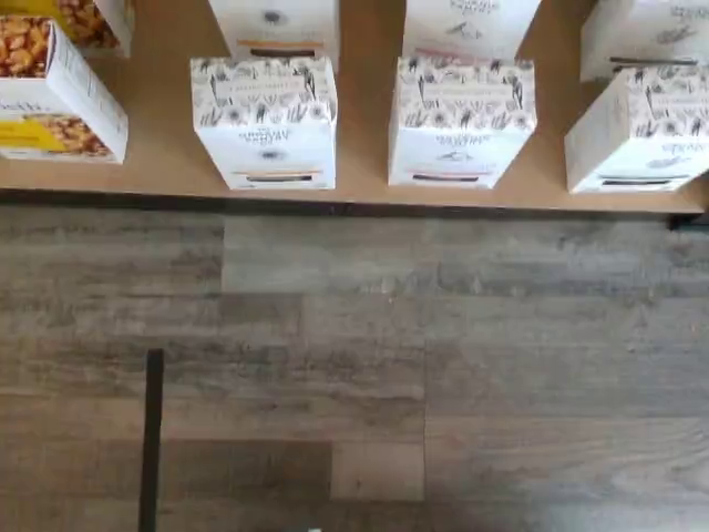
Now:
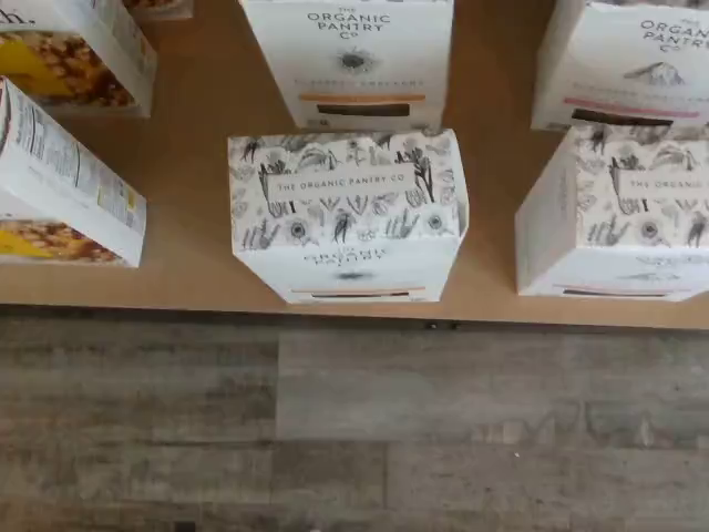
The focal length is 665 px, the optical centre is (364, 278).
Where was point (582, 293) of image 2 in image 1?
[425, 178]
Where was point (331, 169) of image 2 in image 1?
[254, 78]
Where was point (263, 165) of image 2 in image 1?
[212, 75]
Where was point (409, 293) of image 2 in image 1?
[312, 176]
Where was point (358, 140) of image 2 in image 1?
[270, 61]
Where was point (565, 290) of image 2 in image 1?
[414, 176]
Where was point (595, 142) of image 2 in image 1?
[411, 66]
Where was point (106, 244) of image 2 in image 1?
[104, 140]
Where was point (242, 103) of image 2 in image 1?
[196, 49]
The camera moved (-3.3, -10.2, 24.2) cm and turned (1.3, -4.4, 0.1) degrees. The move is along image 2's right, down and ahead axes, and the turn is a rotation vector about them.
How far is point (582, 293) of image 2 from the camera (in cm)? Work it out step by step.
Same point in image 1: (425, 178)
Lens distortion: small
Corrected for the turn = (425, 178) rotated by (-1.3, 4.4, -0.1) degrees = (477, 192)
Disparity in x = 477 - 582 = -105 px
Pixels from centre = 477 - 364 = 113 px
Depth = (focal length · move right - pixels from centre · move ahead) / disparity = (665 · (-3.3) - 113 · 24.2) / (-105) = (-2194.5 - 2734.6) / (-105) = -4929.1 / (-105) = 46.9 cm
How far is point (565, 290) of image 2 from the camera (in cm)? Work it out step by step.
Same point in image 1: (414, 176)
Lens distortion: small
Corrected for the turn = (414, 176) rotated by (-1.3, 4.4, -0.1) degrees = (465, 190)
Disparity in x = 465 - 565 = -100 px
Pixels from centre = 465 - 364 = 101 px
Depth = (focal length · move right - pixels from centre · move ahead) / disparity = (665 · (-3.3) - 101 · 24.2) / (-100) = (-2194.5 - 2444.2) / (-100) = -4638.7 / (-100) = 46.4 cm
